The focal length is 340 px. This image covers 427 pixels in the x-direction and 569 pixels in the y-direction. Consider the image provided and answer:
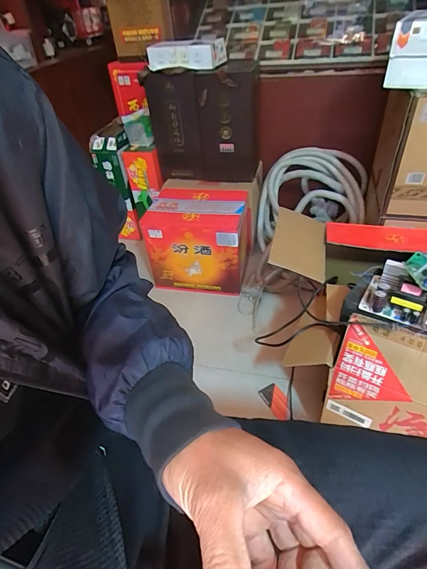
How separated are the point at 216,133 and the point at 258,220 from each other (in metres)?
0.358

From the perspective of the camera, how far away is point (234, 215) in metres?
1.067

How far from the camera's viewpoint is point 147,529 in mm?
313

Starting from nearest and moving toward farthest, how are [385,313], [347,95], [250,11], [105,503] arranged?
[105,503] < [385,313] < [347,95] < [250,11]

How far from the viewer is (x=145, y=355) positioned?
0.902 ft

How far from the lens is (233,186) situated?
4.050 feet

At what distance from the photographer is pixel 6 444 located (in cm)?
23.8

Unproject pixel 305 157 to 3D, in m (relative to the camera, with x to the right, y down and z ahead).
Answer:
(0.334, -0.460, 1.248)

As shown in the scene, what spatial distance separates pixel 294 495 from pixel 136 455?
18.0 centimetres

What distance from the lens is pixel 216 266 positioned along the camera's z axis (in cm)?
115.5

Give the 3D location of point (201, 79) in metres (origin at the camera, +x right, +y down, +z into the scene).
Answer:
(-0.037, -0.618, 1.035)

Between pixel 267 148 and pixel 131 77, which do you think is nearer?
pixel 131 77

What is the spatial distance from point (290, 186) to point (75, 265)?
1160 mm

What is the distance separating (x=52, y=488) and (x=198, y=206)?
98.3 centimetres

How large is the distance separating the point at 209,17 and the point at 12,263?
1.349m

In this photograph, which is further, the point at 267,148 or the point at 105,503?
the point at 267,148

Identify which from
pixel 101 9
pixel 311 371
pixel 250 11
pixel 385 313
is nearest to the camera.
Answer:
pixel 385 313

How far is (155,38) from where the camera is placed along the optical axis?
116.3 cm

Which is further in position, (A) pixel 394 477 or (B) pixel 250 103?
(B) pixel 250 103

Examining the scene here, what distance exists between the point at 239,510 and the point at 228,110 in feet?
3.648

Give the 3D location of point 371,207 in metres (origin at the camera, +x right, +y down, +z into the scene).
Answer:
(0.539, -0.264, 1.172)

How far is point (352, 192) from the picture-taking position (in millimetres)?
1227

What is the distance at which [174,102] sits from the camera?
1.107 metres
